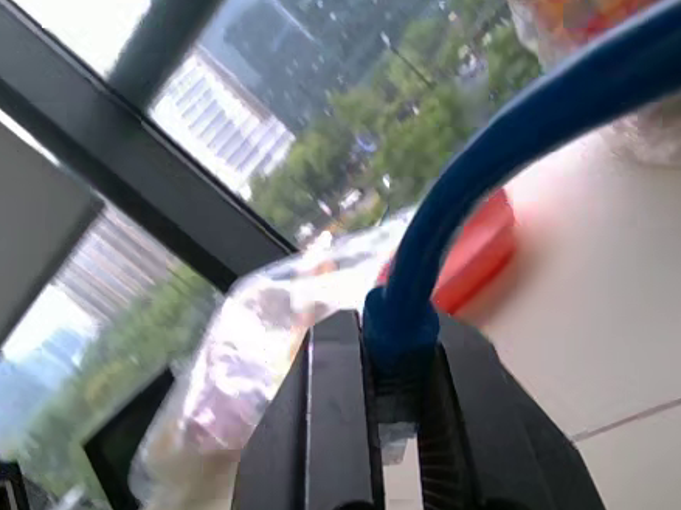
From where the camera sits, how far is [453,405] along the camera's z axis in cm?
7.2

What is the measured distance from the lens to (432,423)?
0.08 meters

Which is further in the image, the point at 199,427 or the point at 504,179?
the point at 199,427

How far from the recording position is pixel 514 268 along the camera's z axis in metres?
0.43

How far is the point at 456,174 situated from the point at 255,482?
3.9 cm

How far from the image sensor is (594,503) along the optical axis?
0.06 metres

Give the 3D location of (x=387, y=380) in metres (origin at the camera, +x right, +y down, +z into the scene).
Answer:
(0.006, 0.017, 0.082)

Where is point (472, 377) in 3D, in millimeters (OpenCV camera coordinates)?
(16, 15, 75)

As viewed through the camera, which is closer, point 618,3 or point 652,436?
point 652,436

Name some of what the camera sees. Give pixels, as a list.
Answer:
- cable (573, 109)

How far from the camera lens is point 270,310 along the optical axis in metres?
0.56

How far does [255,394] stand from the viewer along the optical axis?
1.733 feet

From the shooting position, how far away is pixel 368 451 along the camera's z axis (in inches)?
2.56

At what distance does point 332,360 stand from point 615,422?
0.739ft

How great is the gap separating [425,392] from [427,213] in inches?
1.07

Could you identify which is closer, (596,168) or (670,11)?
(670,11)

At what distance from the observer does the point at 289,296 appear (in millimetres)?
549

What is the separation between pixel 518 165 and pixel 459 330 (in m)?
0.03
